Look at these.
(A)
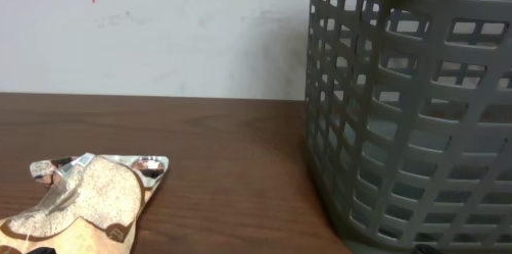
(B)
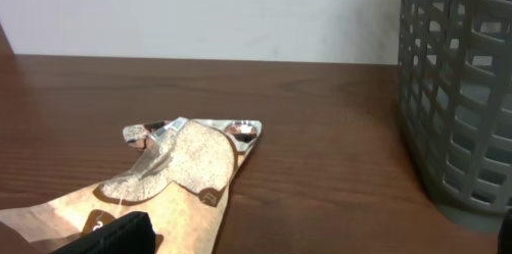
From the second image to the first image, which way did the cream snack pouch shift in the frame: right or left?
left
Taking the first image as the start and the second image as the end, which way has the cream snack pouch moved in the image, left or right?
right
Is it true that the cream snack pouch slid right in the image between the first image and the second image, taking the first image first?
yes
